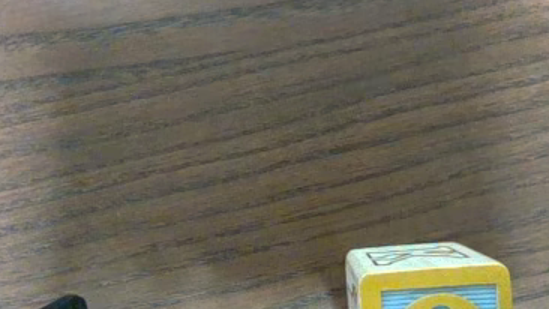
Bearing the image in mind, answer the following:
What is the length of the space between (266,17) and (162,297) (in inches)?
2.96

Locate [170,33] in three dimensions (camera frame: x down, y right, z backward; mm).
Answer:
(-31, -26, -127)

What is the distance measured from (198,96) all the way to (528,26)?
0.088m

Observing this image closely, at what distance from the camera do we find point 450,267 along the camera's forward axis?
0.090m

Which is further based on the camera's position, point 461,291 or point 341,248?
point 341,248

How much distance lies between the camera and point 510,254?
118mm

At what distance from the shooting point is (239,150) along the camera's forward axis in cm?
12.4

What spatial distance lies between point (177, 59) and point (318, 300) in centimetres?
7.0

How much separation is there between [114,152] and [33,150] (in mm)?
20

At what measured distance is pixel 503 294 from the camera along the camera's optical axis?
0.089 m

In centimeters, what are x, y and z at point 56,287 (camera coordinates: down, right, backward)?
(3.3, -5.3, -12.5)

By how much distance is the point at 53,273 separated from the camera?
0.412ft

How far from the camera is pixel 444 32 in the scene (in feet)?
0.402

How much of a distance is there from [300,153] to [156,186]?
37 mm

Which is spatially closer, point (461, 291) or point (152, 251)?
point (461, 291)

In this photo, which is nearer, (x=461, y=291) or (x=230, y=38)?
(x=461, y=291)

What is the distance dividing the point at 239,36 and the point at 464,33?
58 millimetres

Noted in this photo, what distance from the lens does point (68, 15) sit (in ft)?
0.422

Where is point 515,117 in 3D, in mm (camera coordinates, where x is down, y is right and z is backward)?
(-10, 62, -120)

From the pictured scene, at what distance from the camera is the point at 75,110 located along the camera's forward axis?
0.418 feet

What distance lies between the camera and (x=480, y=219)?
11.9 cm
